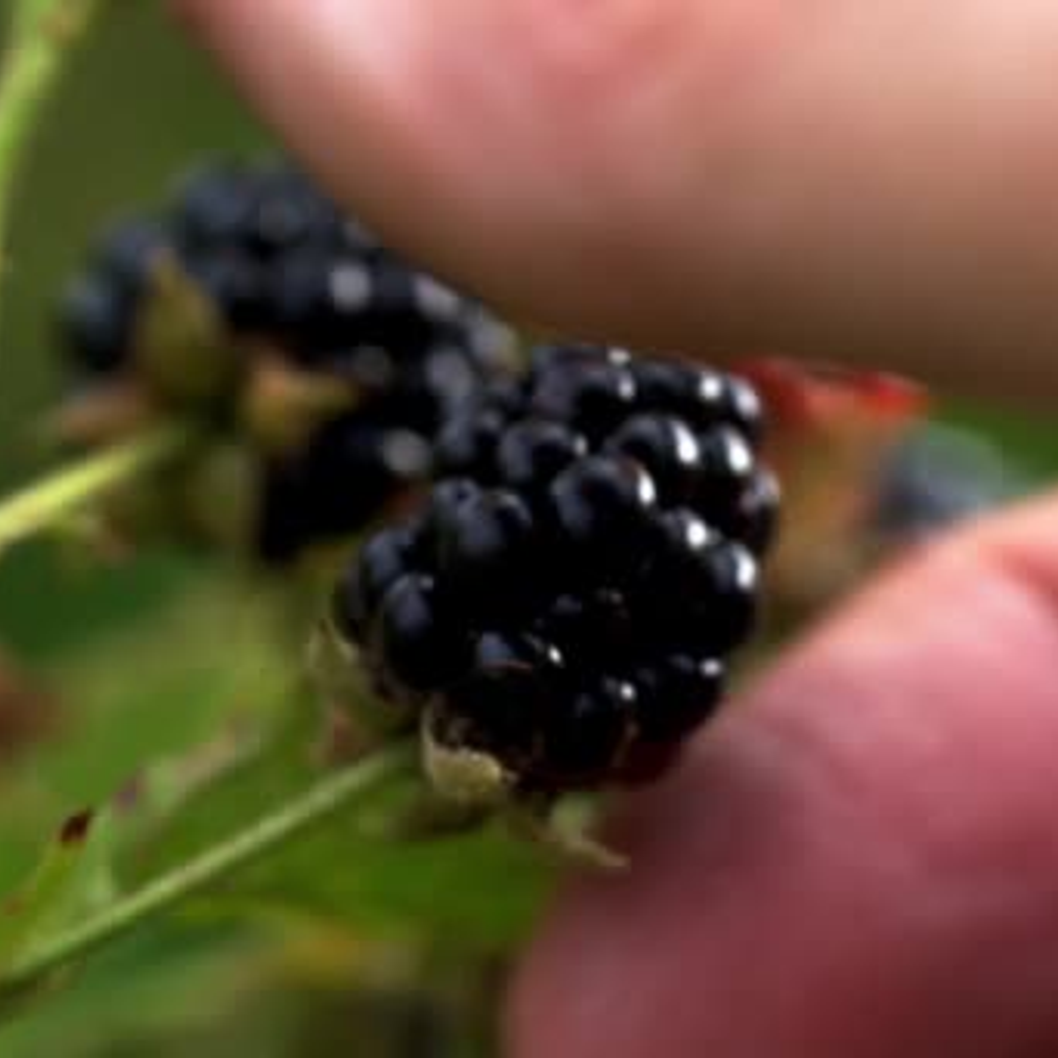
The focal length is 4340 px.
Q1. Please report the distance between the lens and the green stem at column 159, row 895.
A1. 17.1 cm

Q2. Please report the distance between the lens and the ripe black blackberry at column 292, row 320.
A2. 20.0 cm

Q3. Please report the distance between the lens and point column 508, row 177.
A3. 15.2 cm

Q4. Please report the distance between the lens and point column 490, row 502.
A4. 17.1 cm

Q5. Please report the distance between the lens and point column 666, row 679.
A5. 17.3 cm

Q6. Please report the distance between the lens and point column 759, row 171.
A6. 14.9 cm

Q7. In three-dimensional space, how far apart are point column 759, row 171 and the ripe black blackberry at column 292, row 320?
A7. 5.5 cm

